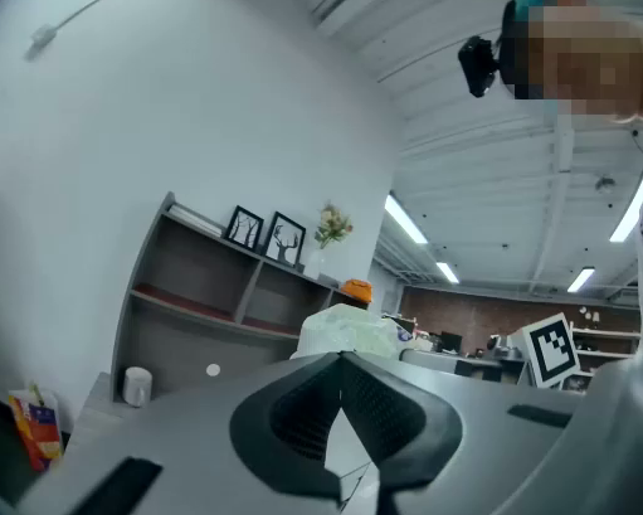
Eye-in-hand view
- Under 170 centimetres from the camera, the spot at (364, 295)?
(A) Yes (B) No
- (A) Yes
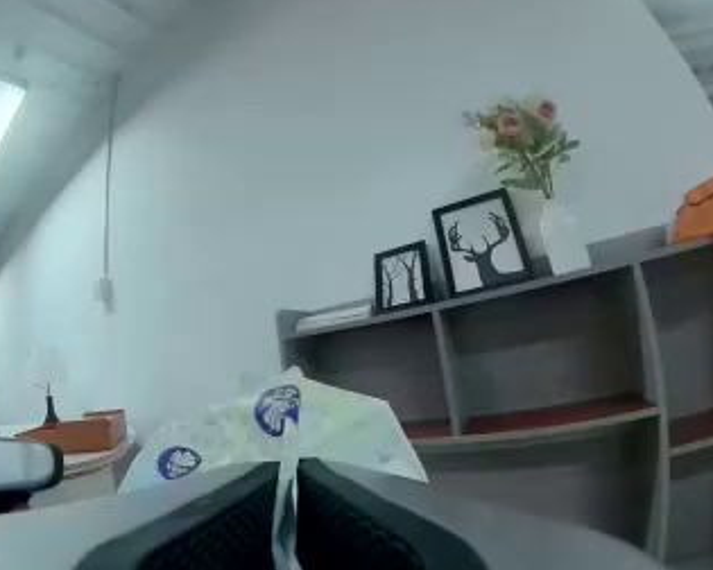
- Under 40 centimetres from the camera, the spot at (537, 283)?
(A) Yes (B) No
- (B) No
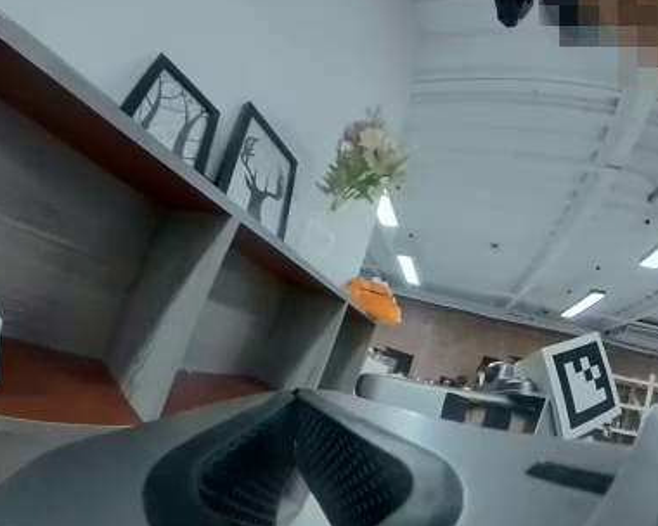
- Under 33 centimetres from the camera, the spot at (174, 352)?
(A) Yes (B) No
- (A) Yes
